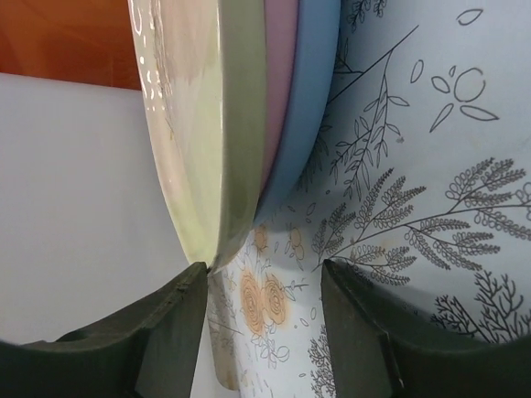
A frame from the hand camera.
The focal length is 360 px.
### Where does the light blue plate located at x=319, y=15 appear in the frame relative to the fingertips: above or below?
above

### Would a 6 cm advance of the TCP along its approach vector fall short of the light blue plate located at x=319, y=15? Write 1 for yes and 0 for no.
0

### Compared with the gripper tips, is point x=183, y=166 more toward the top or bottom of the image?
top

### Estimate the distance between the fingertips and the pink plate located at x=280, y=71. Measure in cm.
7.9 cm

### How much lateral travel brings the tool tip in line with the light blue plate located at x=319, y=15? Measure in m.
right 0.016 m

